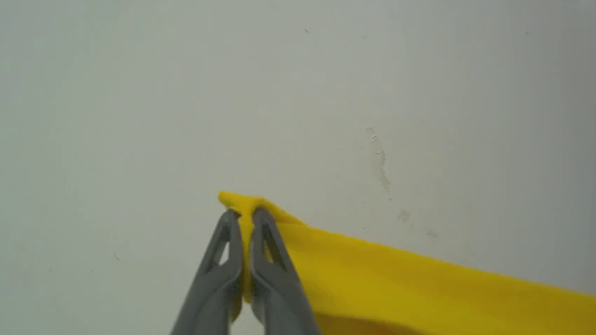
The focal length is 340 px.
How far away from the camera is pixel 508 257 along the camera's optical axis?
517 millimetres

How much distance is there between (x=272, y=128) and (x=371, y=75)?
165 millimetres

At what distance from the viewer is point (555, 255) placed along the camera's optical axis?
0.530 meters

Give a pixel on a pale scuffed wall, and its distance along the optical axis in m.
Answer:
(19, 101), 0.400 m

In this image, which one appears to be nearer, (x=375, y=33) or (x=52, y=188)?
(x=52, y=188)

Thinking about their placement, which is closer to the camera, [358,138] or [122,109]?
[122,109]

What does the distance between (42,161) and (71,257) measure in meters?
0.125

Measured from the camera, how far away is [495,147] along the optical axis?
539 mm

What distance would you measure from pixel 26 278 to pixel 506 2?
0.785 metres

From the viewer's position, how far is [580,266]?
53.6 cm

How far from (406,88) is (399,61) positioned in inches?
1.66

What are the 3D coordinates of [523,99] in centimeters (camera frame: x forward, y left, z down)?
(56.0, -33.7, -10.2)

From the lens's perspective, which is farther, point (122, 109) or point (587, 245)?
point (587, 245)

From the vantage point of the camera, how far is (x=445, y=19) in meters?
0.552

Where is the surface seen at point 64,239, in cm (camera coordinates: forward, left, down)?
(39.4, 28.5, 8.8)

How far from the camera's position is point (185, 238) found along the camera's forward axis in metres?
0.427

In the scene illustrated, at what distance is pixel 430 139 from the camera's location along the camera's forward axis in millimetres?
519

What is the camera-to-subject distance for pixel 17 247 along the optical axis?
381 mm
